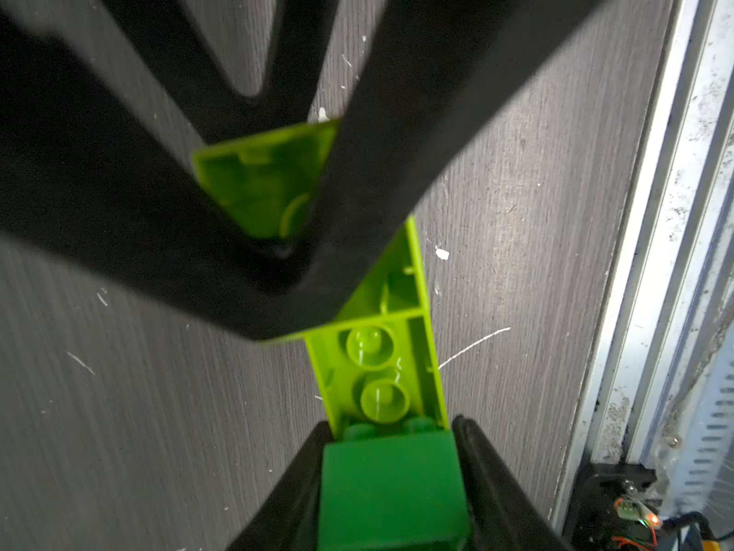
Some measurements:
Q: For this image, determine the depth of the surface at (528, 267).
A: Its depth is about 7.8 inches.
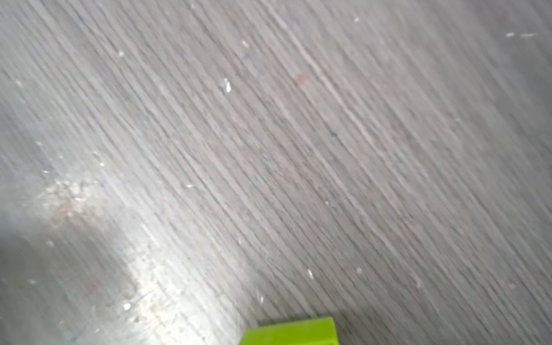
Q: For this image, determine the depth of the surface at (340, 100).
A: Its depth is about 4.9 inches.
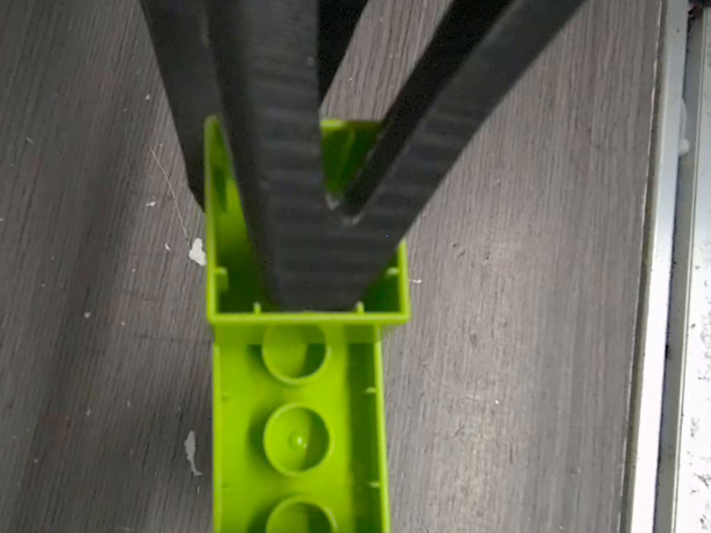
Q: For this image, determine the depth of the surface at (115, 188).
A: Its depth is about 9.3 inches.
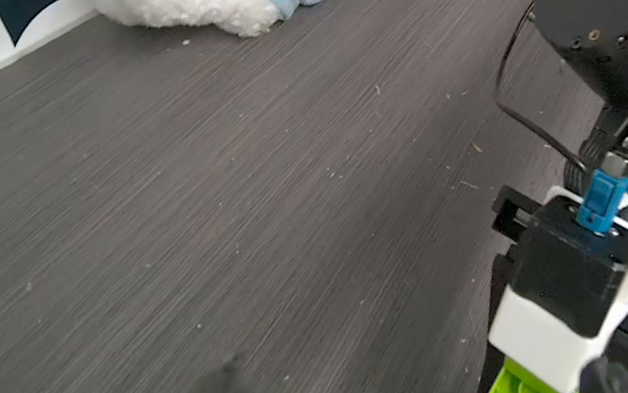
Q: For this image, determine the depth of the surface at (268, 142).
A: Its depth is about 19.6 inches.
